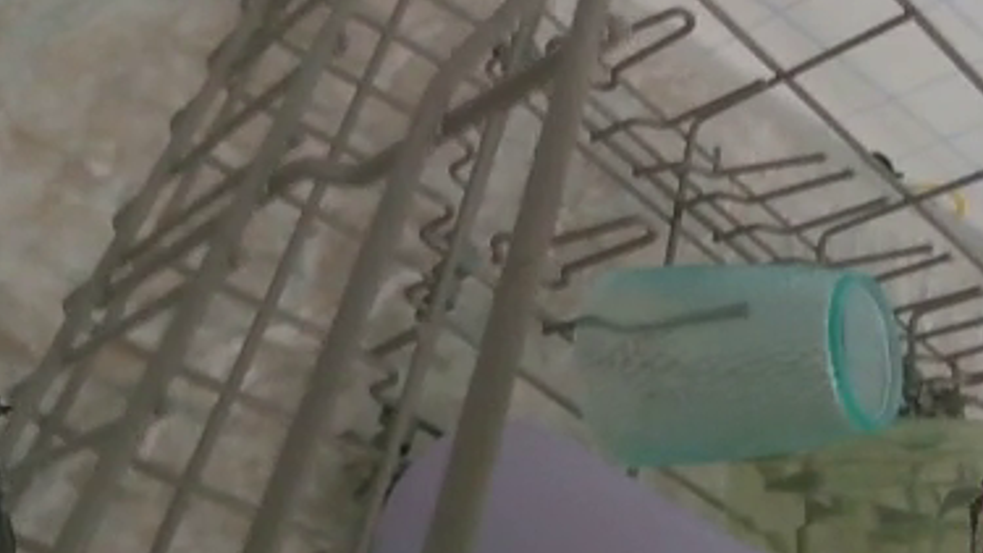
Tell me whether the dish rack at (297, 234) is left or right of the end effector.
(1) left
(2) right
(1)
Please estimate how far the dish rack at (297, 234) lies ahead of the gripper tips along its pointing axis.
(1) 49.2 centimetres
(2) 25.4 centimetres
(2)
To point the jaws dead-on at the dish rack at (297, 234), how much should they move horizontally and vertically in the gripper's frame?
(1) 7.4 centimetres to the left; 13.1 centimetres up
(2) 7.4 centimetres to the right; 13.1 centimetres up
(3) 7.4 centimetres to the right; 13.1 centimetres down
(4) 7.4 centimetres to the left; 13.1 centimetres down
(4)
